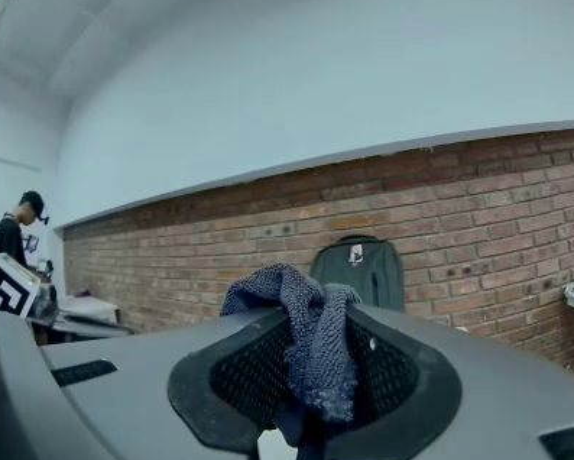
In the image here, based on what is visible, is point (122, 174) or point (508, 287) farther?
point (122, 174)

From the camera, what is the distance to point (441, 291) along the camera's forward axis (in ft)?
2.14

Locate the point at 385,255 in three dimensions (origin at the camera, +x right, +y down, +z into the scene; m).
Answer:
(0.302, 0.085, 0.639)

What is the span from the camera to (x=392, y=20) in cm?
56.1

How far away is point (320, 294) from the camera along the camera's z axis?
0.326 feet

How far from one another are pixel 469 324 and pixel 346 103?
0.91 meters

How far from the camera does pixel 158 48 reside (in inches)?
43.00

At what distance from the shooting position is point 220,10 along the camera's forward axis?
2.832 feet

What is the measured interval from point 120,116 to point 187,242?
1.06 m

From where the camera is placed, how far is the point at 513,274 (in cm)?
53.6

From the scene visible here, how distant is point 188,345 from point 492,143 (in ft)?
3.23

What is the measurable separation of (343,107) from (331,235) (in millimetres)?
469

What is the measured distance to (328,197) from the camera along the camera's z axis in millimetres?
828

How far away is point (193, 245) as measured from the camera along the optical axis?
1114 millimetres

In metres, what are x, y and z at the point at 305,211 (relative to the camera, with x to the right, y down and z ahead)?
(0.074, -0.071, 0.865)

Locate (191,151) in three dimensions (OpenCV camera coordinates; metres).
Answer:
(-0.443, -0.346, 0.929)

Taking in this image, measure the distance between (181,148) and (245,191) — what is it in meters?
0.38

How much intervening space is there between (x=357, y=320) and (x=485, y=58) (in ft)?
3.21

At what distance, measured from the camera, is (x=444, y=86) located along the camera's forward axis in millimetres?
512

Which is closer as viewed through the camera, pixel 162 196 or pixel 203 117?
pixel 203 117

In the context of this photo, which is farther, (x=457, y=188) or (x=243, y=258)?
(x=243, y=258)
